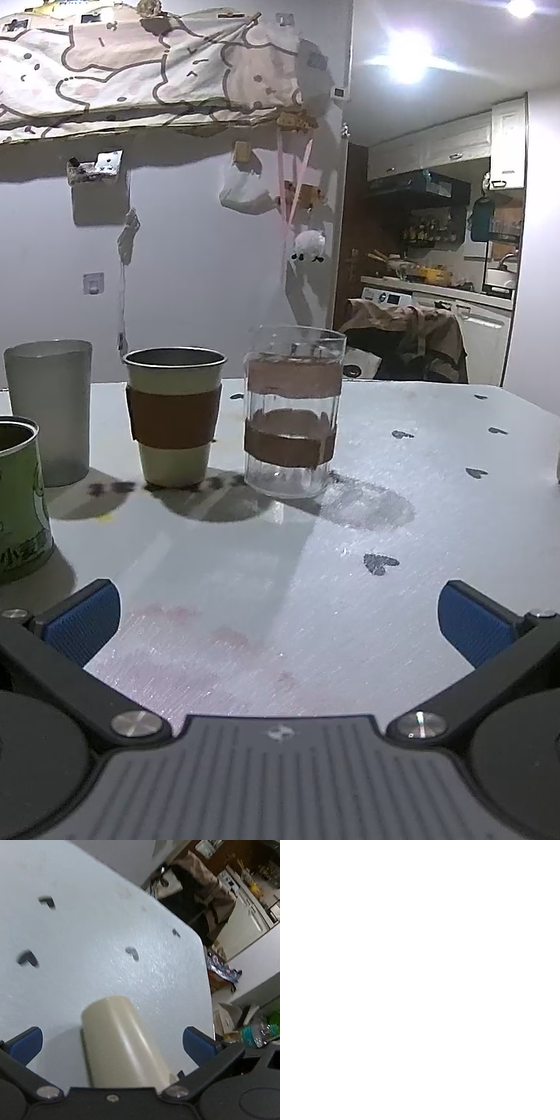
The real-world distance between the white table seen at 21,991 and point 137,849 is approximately 40 inches.
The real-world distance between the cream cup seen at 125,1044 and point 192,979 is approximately 12 inches.
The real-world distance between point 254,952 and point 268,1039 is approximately 29 inches.
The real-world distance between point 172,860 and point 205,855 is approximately 89 inches.
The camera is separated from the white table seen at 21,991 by 8 inches.
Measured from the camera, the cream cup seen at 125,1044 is 7 inches away.
